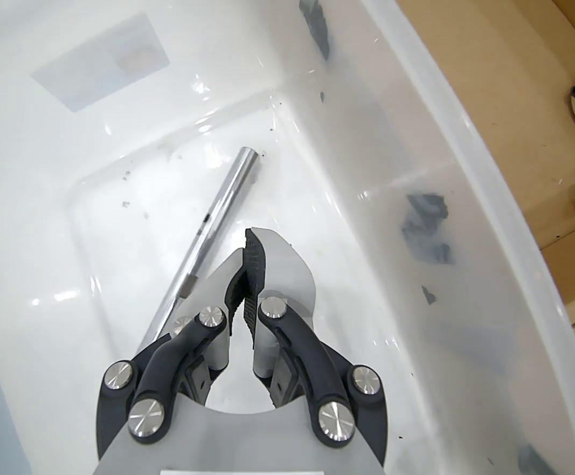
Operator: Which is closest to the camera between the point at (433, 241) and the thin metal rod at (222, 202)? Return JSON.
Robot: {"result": "point at (433, 241)"}
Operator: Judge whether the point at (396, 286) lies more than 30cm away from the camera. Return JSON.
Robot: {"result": false}
